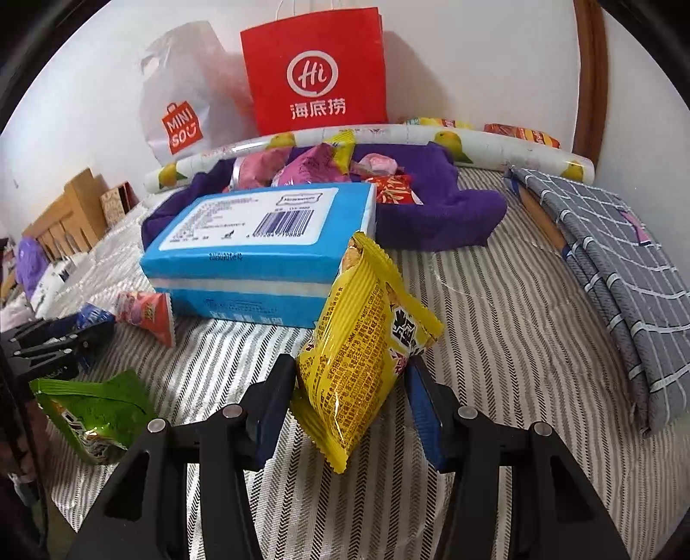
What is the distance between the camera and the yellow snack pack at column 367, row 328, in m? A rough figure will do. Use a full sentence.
The distance from the camera to the yellow snack pack at column 367, row 328 is 0.09 m.
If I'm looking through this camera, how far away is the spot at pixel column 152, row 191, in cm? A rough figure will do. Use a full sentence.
The spot at pixel column 152, row 191 appears at a camera distance of 41 cm.
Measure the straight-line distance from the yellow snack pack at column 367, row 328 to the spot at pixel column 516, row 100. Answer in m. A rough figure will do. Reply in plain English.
Straight-line distance, the yellow snack pack at column 367, row 328 to the spot at pixel column 516, row 100: 0.61 m.
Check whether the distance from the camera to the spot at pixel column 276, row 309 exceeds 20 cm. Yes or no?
no
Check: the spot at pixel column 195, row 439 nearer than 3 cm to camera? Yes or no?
no
